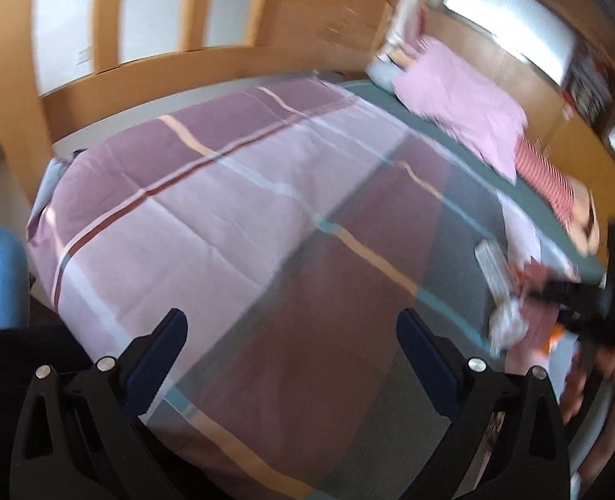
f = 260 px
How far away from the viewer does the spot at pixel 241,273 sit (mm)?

~197 millimetres

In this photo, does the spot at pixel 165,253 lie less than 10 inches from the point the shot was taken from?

yes

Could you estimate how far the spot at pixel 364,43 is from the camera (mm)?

~631 millimetres

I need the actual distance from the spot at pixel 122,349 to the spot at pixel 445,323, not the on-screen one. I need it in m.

~0.279 metres

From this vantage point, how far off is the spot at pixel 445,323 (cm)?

~22.2 centimetres

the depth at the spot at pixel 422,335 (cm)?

~9.0 centimetres

